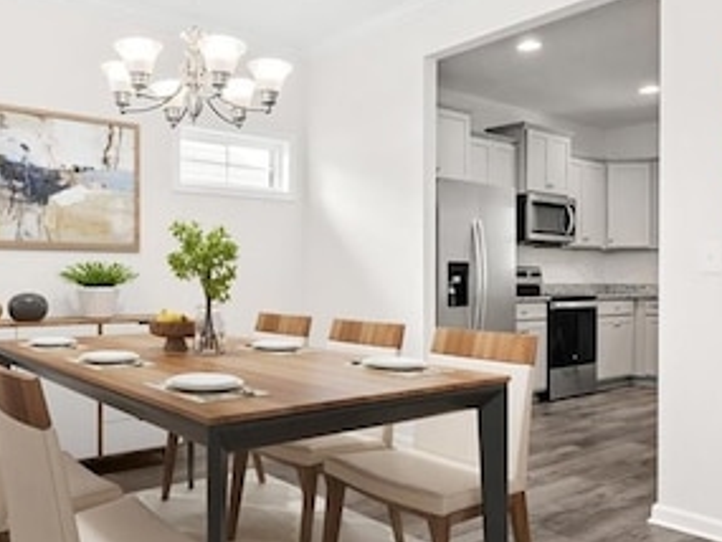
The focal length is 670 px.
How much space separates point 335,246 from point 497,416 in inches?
122

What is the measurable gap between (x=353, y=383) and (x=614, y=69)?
468cm

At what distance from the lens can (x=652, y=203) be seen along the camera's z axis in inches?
291

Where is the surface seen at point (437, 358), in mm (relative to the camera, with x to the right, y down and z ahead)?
(261, 328, 2580)

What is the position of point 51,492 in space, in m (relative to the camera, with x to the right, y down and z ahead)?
(-0.58, 0.42, 1.18)

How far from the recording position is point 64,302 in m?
3.85

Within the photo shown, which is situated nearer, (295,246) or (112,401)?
(112,401)

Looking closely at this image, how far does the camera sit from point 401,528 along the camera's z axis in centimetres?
274

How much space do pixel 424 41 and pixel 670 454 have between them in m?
2.70

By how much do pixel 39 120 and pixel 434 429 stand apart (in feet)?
9.44

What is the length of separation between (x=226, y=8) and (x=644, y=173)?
4869mm

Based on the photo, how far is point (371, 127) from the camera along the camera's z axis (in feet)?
15.5

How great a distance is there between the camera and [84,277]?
3.71m

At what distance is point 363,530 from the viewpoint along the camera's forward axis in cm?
290

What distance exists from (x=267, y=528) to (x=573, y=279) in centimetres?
533

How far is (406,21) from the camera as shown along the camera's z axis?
14.6 feet

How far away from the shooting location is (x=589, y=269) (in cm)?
765

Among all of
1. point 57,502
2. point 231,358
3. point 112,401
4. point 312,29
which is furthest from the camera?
point 312,29

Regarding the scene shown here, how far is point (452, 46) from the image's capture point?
4.20m

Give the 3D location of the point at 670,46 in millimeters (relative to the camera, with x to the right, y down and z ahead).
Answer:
(1337, -995, 3270)

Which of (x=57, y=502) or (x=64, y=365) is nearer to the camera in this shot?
(x=57, y=502)

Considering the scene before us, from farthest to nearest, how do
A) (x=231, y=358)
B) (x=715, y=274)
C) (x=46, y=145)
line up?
1. (x=46, y=145)
2. (x=715, y=274)
3. (x=231, y=358)

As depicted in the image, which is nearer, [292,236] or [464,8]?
[464,8]
